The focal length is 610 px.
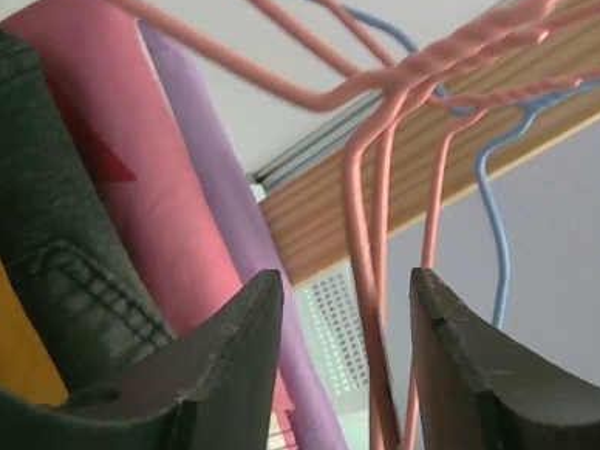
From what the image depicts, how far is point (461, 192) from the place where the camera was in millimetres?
251

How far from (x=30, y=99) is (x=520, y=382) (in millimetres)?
199

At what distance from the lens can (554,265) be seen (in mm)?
833

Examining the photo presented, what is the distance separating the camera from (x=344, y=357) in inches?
34.63

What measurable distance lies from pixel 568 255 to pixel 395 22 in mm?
402

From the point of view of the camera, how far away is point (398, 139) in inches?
10.28

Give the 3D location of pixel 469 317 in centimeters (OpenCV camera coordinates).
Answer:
(3.1, 1.7, 10.8)

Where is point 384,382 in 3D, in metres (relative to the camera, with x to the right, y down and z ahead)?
(0.019, 0.035, 0.135)

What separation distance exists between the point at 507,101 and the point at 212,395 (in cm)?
16.3

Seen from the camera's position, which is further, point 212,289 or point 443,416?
point 212,289

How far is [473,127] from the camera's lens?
234mm

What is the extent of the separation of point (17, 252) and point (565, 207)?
772 mm

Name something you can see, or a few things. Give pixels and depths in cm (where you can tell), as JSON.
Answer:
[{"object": "blue hanger", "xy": [494, 221]}, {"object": "lilac garment", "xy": [212, 190], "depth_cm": 27.7}, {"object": "dark garment", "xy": [28, 190], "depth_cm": 21.2}, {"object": "pink garment", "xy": [136, 130], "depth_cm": 25.5}]

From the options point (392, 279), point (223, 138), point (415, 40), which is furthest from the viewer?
point (392, 279)

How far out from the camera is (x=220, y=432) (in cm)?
8.4

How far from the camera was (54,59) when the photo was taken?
25.8 centimetres

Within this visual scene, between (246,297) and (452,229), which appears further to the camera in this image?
(452,229)

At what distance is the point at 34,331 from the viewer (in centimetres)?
18.9
